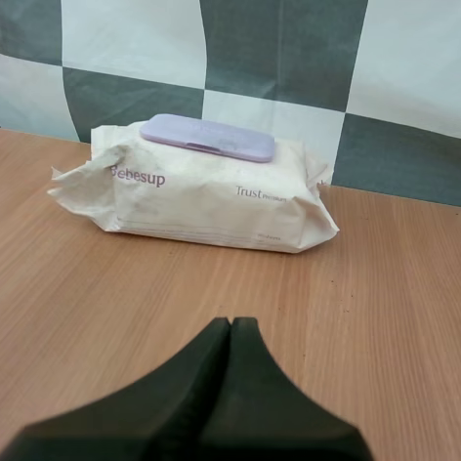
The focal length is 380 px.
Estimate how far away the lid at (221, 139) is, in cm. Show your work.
Actual size ≈ 11.1 cm
Opposite edges: (145, 124), (274, 150)
Size in the image = √((274 − 145)² + (150 − 124)²) = 132 px
Depth = focal length × actual size ÷ size in the image = 380 × 11.1 ÷ 132 = 32.0 cm
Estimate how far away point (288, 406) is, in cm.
6.2
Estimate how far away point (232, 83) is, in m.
0.41
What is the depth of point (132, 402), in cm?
6.2
